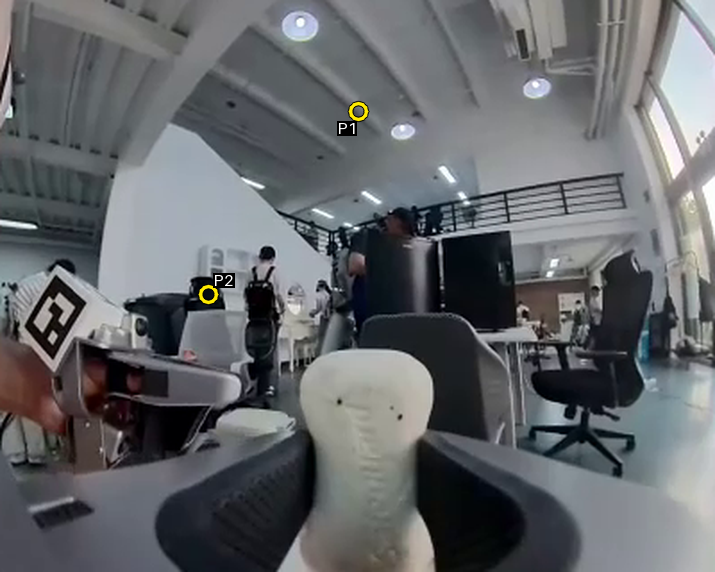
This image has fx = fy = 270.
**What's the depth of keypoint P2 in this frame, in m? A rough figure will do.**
Looks like 1.8 m.

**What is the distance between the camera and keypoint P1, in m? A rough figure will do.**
Keypoint P1 sits about 6.1 m away.

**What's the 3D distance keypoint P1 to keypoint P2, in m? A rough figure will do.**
It comes to 6.2 m.

